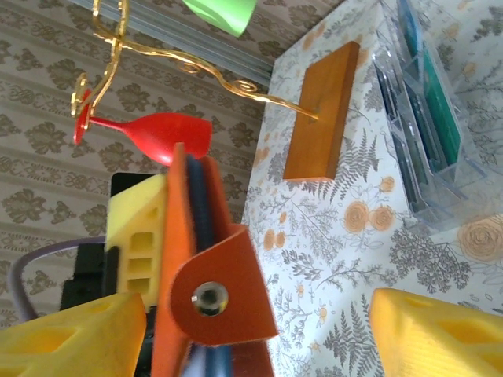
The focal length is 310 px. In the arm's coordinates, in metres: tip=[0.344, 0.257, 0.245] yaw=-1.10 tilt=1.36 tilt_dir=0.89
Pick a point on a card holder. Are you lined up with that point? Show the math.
Card holder: at (212, 314)
Spot straight below the gripper: right of the image
Gap right in the image ≈ -0.007 m
Gap up in the image ≈ -0.002 m
Image right, in the arm's axes = (cos(yaw), sin(yaw)) = (cos(-1.10), sin(-1.10)) = (0.454, -0.891)
Image up, in the arm's axes = (-sin(yaw), cos(yaw)) = (0.891, 0.454)
Move = gap right × image right + gap up × image up = -0.007 × (0.454, -0.891) + (-0.002) × (0.891, 0.454) = (-0.005, 0.005) m
Goal = tip + move = (0.344, 0.257) + (-0.005, 0.005) = (0.339, 0.262) m
Distance to move = √((-0.005)² + 0.005²) = 0.007 m
Lined up (within 0.02 m)? 0.007 < 0.02, so yes
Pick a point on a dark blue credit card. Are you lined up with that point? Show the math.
Dark blue credit card: at (198, 192)
Spot straight below the gripper: right of the image
Gap right in the image ≈ -0.007 m
Gap up in the image ≈ 0.042 m
Image right, in the arm's axes = (cos(yaw), sin(yaw)) = (cos(-1.10), sin(-1.10)) = (0.454, -0.891)
Image up, in the arm's axes = (-sin(yaw), cos(yaw)) = (0.891, 0.454)
Move = gap right × image right + gap up × image up = -0.007 × (0.454, -0.891) + 0.042 × (0.891, 0.454) = (0.034, 0.025) m
Goal = tip + move = (0.344, 0.257) + (0.034, 0.025) = (0.378, 0.282) m
Distance to move = √(0.034² + 0.025²) = 0.042 m
Lined up (within 0.02 m)? 0.042 ≥ 0.02, so no
